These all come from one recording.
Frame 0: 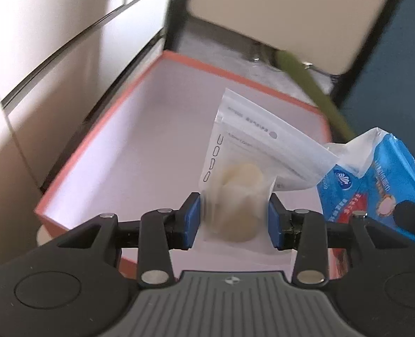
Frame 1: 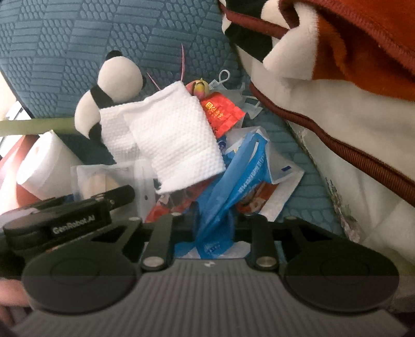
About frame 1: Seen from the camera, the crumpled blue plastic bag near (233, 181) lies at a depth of 13.6 cm.
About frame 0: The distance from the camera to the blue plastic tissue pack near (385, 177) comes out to 16.2 cm.
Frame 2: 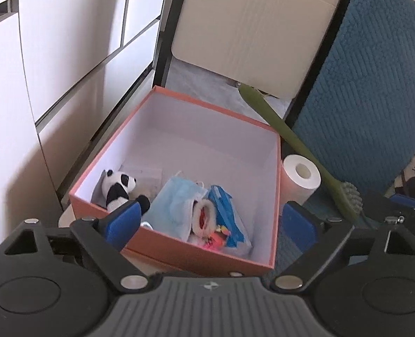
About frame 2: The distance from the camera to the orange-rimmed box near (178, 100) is 58.6 cm.
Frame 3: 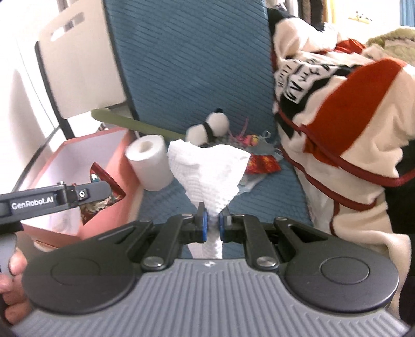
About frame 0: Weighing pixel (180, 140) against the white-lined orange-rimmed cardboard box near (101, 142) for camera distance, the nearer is the white-lined orange-rimmed cardboard box near (101, 142).
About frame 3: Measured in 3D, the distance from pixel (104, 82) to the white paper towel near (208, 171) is 46.4 cm.
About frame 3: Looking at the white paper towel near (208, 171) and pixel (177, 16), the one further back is pixel (177, 16).
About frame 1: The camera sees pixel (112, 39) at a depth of 20.0 cm.
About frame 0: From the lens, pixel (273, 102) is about 43.9 cm away.
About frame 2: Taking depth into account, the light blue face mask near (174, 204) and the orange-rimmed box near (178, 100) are 24.5 cm apart.
